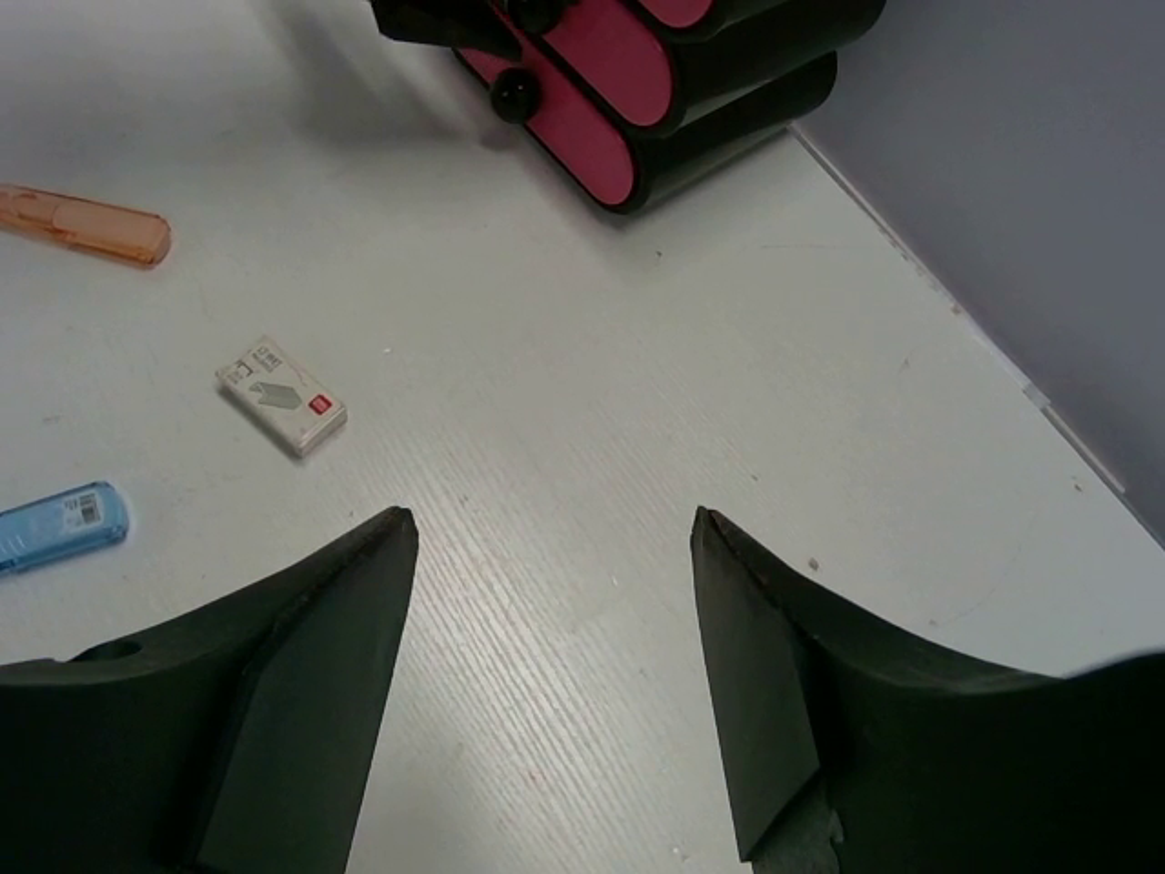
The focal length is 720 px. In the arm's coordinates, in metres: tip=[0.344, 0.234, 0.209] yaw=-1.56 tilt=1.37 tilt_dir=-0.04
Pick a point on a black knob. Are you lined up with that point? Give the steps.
Black knob: pixel (516, 95)
Spot straight below the gripper: (463, 677)
Error right in the picture ~ -0.002 m
Error up in the picture ~ 0.322 m
Picture right, in the arm's axes = (cos(yaw), sin(yaw)) = (cos(-1.56), sin(-1.56)) = (0.011, -1.000)
Picture up, in the arm's axes = (-sin(yaw), cos(yaw)) = (1.000, 0.011)
Move = error right * picture right + error up * picture up = -0.002 * (0.011, -1.000) + 0.322 * (1.000, 0.011) = (0.322, 0.006) m
New position = tip + move = (0.344, 0.234) + (0.322, 0.006) = (0.666, 0.240) m
Length of the move = sqrt(0.322**2 + 0.006**2) = 0.322 m
Lined up (within 0.02 m)? 0.322 >= 0.02, so no
